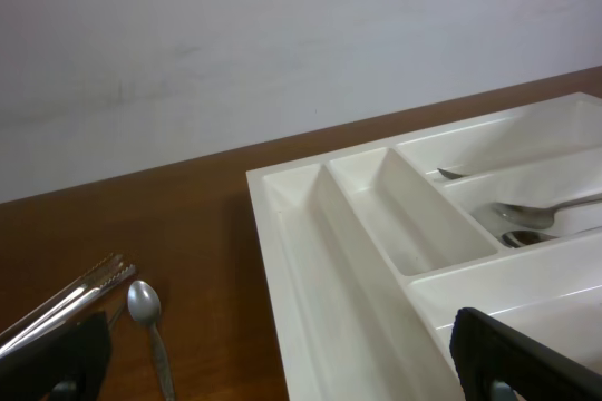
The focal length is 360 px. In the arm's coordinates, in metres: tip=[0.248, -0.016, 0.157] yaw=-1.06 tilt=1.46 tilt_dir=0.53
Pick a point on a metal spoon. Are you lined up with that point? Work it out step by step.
Metal spoon: at (533, 217)
Going straight down, the gripper lands: below the picture
Error right in the picture ≈ 0.220 m
Error up in the picture ≈ 0.223 m
Picture right, in the arm's axes = (cos(yaw), sin(yaw)) = (cos(-1.06), sin(-1.06)) = (0.489, -0.872)
Picture up, in the arm's axes = (-sin(yaw), cos(yaw)) = (0.872, 0.489)
Move = error right × picture right + error up × picture up = 0.220 × (0.489, -0.872) + 0.223 × (0.872, 0.489) = (0.302, -0.083) m
Goal = tip + move = (0.248, -0.016) + (0.302, -0.083) = (0.550, -0.099) m
Length of the move = √(0.302² + (-0.083)²) = 0.313 m
Lined up (within 0.02 m)? 0.313 ≥ 0.02, so no
